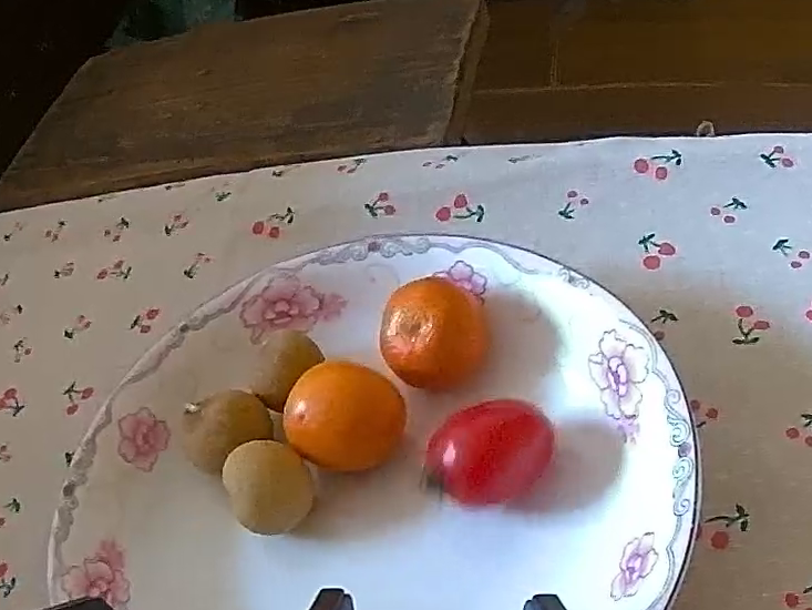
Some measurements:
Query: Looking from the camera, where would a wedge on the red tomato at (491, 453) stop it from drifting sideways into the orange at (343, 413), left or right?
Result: left
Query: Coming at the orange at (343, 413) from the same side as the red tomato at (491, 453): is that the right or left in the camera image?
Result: right
